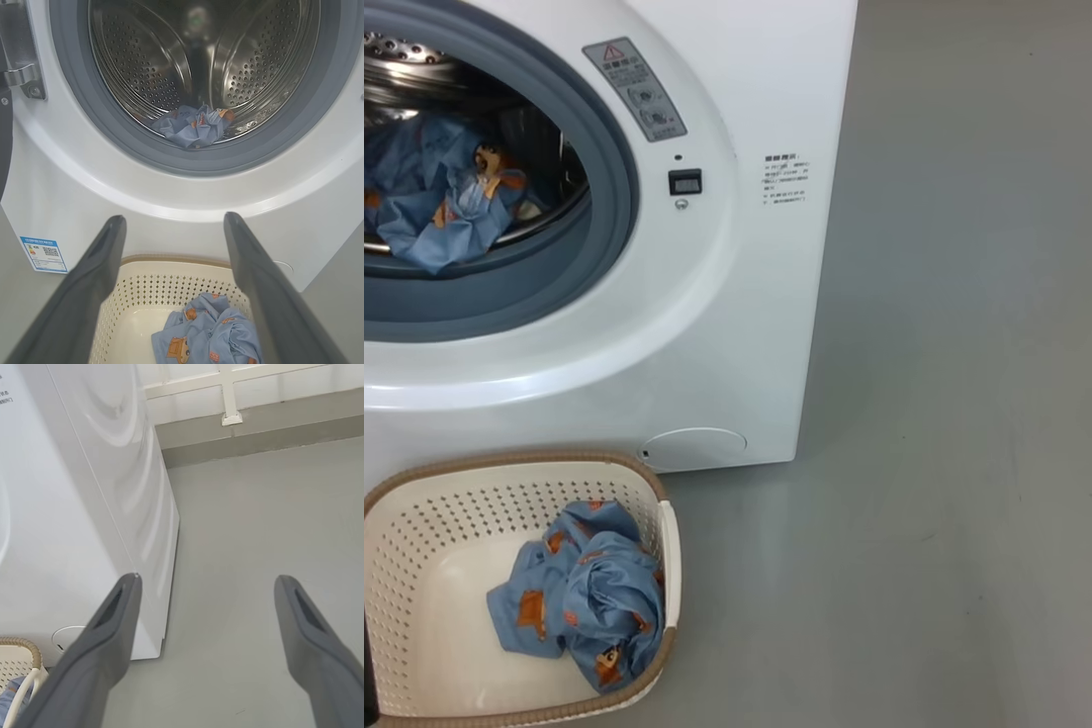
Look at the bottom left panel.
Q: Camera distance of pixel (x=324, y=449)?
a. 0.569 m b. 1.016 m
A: b
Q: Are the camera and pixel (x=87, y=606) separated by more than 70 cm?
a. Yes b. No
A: b
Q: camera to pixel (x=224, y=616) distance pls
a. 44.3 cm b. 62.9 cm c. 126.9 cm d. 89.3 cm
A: b
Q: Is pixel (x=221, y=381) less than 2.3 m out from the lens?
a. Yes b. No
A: a
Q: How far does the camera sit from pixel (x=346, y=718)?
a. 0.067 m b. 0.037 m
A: a
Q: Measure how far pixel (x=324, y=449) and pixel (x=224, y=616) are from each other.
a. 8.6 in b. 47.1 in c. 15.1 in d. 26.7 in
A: d
